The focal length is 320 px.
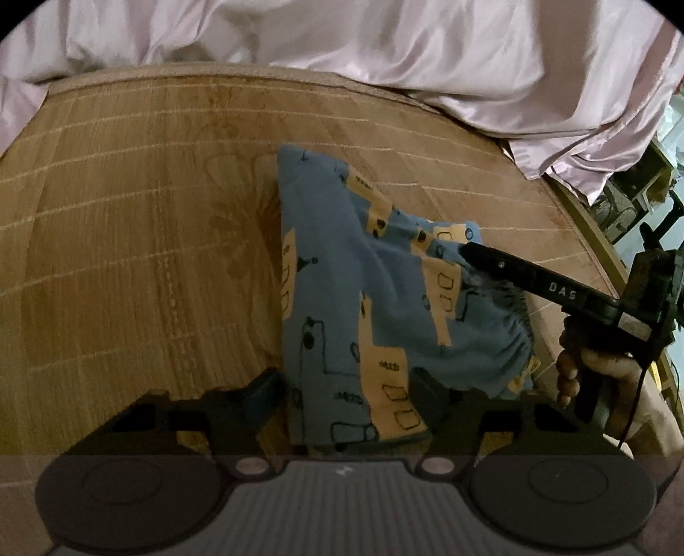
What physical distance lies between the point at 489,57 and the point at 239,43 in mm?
412

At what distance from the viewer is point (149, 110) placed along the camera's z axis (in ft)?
0.778

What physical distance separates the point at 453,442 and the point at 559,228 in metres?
0.623

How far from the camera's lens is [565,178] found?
615 millimetres

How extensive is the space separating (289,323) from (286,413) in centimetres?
4.9

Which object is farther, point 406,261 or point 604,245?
point 604,245

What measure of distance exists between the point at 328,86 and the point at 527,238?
0.372 m

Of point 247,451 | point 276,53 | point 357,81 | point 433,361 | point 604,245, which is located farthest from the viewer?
point 604,245

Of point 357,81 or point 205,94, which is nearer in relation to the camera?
point 205,94

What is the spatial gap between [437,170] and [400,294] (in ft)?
0.902

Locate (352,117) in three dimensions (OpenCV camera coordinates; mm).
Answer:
(6, -232, 373)

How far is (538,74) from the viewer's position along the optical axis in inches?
15.97

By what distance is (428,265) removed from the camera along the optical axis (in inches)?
8.36

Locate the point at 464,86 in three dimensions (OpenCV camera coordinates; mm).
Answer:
(209, -374, 455)

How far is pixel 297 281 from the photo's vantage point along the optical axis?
0.165 metres

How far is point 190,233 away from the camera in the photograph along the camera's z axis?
0.638 ft

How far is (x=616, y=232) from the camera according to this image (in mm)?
668

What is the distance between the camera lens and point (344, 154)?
317 mm

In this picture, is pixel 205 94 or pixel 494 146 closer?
pixel 205 94

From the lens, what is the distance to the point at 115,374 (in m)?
0.132

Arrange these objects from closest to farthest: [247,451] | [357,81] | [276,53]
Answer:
1. [247,451]
2. [276,53]
3. [357,81]

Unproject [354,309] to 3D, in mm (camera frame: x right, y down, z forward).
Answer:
(3, 8, 162)

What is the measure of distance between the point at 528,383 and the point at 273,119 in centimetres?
36.0
